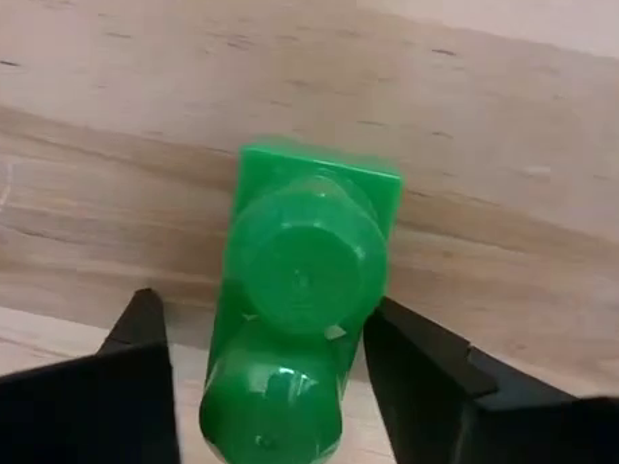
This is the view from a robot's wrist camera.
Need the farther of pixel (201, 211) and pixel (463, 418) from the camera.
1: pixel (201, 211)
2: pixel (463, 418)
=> 1
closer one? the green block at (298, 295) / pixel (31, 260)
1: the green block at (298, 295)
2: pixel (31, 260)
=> 1
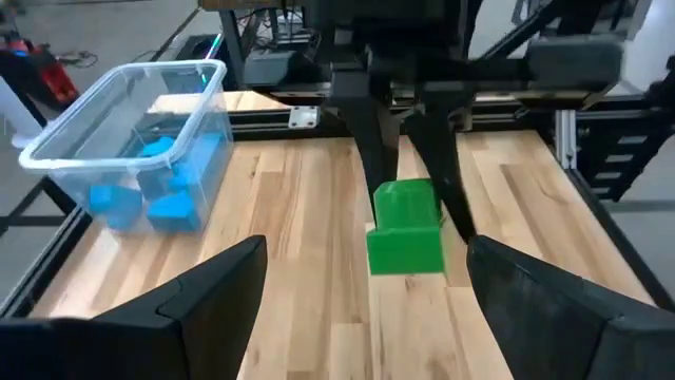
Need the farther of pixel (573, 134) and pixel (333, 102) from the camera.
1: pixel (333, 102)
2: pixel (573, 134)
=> 2
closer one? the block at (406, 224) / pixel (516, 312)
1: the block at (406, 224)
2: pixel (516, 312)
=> 2
